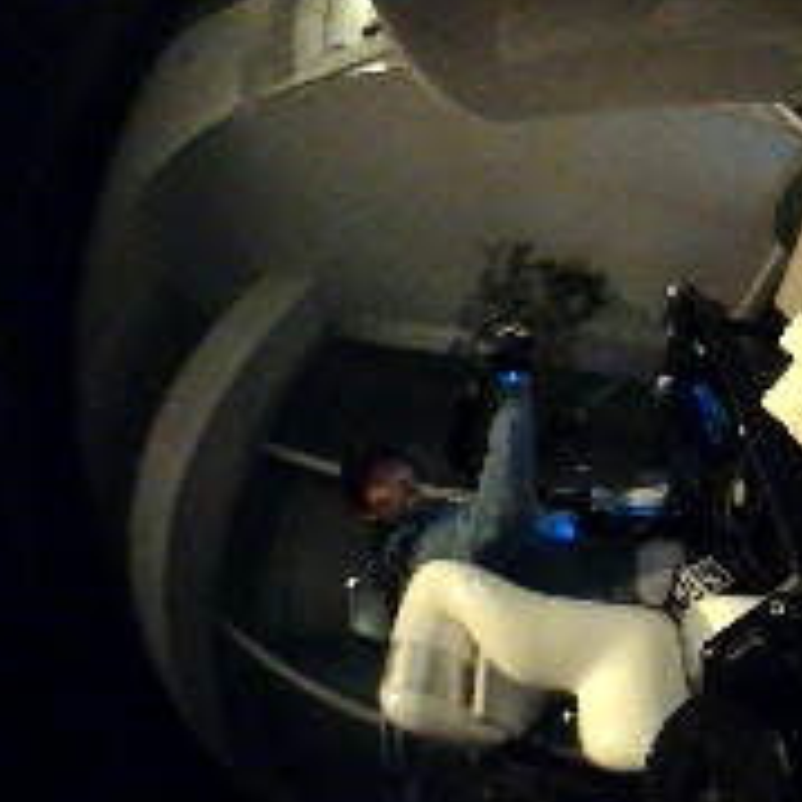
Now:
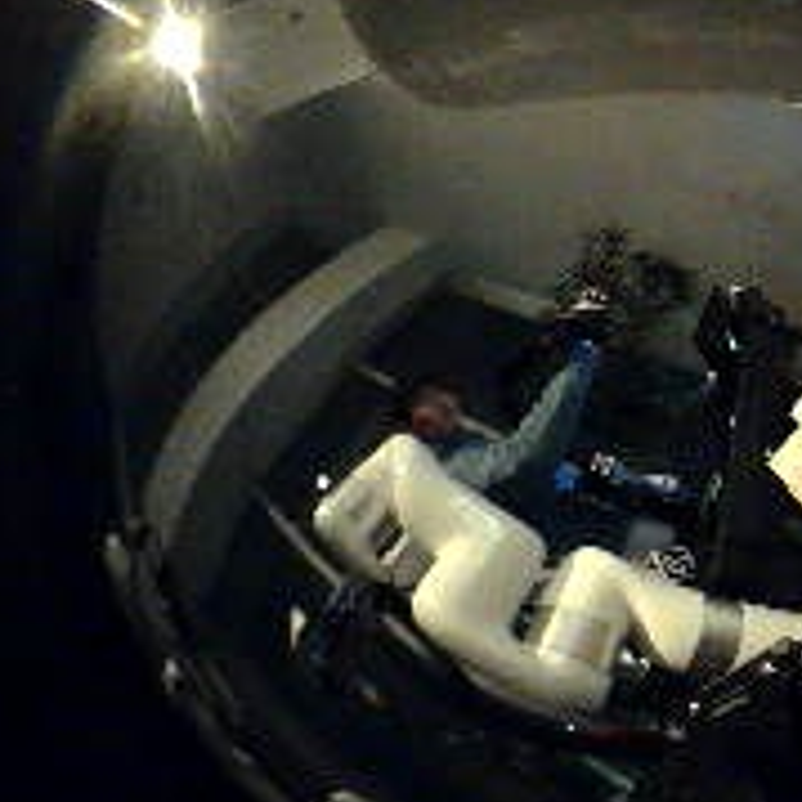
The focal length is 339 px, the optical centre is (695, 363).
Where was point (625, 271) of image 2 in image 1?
[532, 284]
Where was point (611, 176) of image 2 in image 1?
[507, 184]
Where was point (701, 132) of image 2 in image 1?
[602, 129]
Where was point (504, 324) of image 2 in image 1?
[405, 364]
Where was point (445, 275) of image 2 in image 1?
[333, 321]
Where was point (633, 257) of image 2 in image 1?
[536, 267]
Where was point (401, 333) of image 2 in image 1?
[298, 397]
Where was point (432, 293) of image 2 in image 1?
[321, 344]
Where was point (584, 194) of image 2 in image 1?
[478, 207]
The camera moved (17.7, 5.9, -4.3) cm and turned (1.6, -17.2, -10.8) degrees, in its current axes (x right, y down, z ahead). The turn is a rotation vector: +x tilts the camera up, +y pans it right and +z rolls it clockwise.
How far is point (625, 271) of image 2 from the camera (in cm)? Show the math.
In image 1: (532, 284)
Lens distortion: too large to triangulate
Estimated depth ≈ 222.9 cm
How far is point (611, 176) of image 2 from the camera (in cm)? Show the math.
In image 1: (507, 184)
Lens distortion: too large to triangulate
Estimated depth ≈ 180.4 cm
